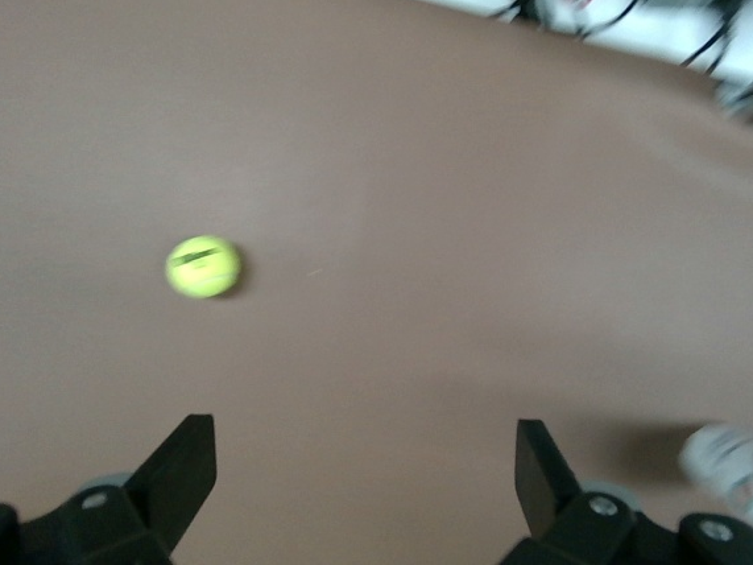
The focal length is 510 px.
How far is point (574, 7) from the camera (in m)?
0.600
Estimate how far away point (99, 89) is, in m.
0.616
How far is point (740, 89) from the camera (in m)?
0.593
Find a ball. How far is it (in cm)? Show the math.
Pixel: (205, 264)
Edge pixels: (166, 266), (240, 266)
Apparent size = 240 - 166 = 74 px
Physical size ≈ 8.0 cm
Depth = focal length × physical size / apparent size = 510 × 8.0 / 74 = 55.1 cm
